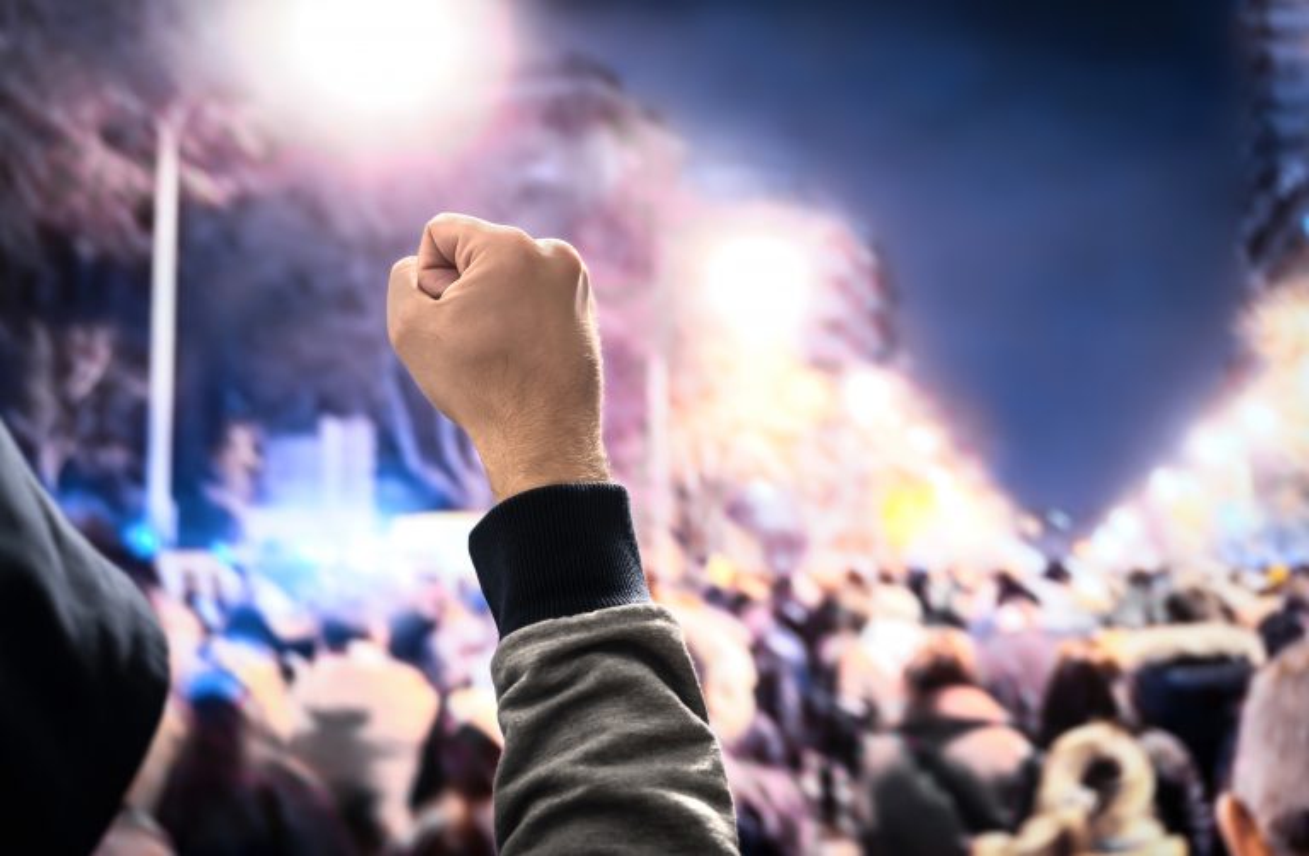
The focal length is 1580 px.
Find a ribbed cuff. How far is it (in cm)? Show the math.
Pixel: (558, 555)
Endpoints: (478, 572), (634, 537)
Apparent size = √((634 − 478)² + (572 − 537)²) = 160 px
Actual size ≈ 8.0 cm
Distance = focal length × actual size ÷ apparent size = 1580 × 8.0 ÷ 160 = 79.0 cm
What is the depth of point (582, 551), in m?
0.781
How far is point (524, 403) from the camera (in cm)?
83.8
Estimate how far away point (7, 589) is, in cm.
76.1
